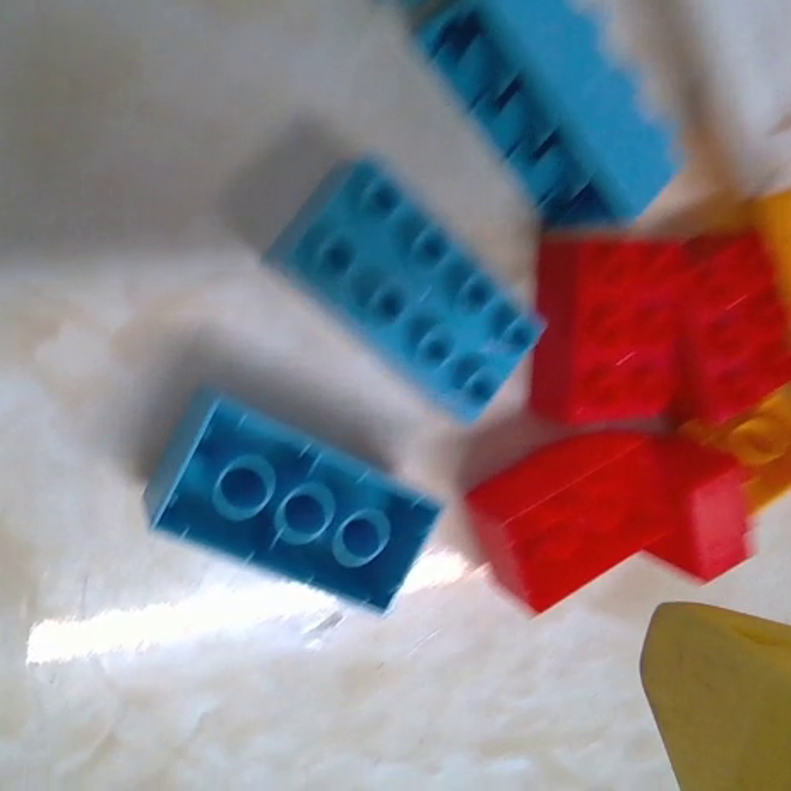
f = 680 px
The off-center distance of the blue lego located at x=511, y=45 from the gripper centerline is 0.042 m to the right.
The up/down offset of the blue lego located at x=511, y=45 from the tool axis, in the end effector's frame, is 0.075 m up.
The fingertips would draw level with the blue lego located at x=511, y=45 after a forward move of 0.090 m.
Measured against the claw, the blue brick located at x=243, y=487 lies left.
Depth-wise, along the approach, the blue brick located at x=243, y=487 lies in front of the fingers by 0.057 m.
